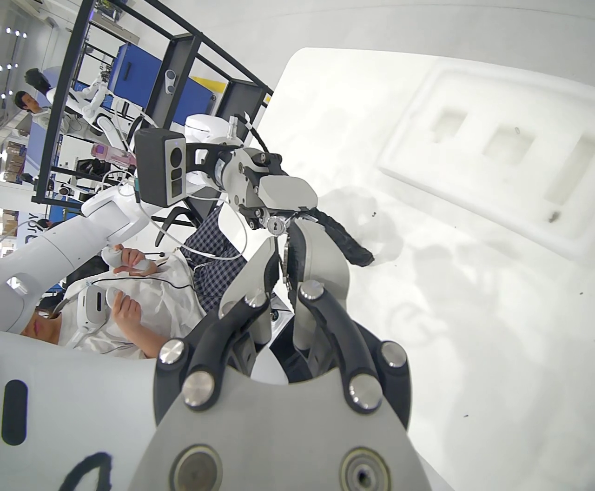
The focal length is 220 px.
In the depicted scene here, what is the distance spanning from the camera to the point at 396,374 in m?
0.064

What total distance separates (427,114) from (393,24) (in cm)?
117.4

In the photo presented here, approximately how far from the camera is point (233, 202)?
28.0cm

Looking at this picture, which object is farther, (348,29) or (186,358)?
(348,29)

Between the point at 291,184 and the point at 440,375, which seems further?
the point at 440,375

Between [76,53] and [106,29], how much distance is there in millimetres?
4731

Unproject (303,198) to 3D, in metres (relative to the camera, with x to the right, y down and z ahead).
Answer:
(0.013, -0.034, 0.209)

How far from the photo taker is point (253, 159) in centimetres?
24.0

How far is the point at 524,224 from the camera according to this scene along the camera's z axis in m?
0.273

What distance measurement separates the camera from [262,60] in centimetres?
173.2

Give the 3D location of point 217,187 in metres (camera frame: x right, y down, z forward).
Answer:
(-0.104, -0.068, 0.318)

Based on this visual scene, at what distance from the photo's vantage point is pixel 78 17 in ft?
2.095

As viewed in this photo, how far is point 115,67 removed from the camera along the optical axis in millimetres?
1607

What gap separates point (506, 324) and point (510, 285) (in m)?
0.057

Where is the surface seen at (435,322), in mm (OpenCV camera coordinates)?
(241, 146, 351)

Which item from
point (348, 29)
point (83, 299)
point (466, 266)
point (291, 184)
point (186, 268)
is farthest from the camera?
point (348, 29)

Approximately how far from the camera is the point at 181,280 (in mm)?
841

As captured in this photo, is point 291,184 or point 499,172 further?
point 499,172

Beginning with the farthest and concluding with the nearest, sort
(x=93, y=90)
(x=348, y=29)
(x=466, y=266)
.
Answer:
1. (x=93, y=90)
2. (x=348, y=29)
3. (x=466, y=266)

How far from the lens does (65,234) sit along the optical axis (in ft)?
1.246

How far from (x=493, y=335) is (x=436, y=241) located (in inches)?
6.32

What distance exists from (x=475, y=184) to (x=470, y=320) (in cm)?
20.8

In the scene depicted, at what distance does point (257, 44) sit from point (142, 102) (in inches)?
41.94
